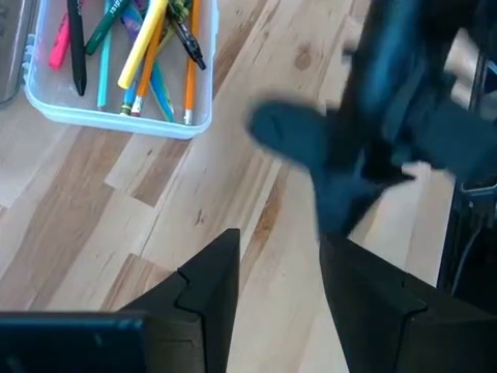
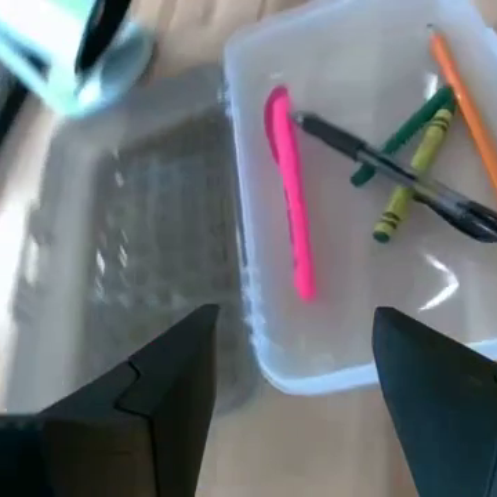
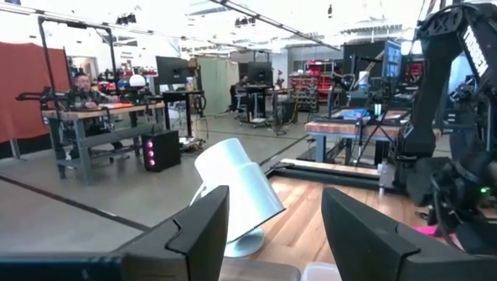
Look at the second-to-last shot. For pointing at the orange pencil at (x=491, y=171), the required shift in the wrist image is up.
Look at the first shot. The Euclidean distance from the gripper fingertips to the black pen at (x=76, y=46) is 25.5 centimetres.
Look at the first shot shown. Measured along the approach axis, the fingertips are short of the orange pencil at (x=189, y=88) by 21.8 centimetres.
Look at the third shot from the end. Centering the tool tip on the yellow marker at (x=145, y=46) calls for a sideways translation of 9.9 centimetres left.
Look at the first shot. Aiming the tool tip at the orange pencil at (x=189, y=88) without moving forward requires 6.9 centimetres left and 3.8 centimetres up.
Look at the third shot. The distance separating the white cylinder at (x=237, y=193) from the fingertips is 32.5 centimetres.
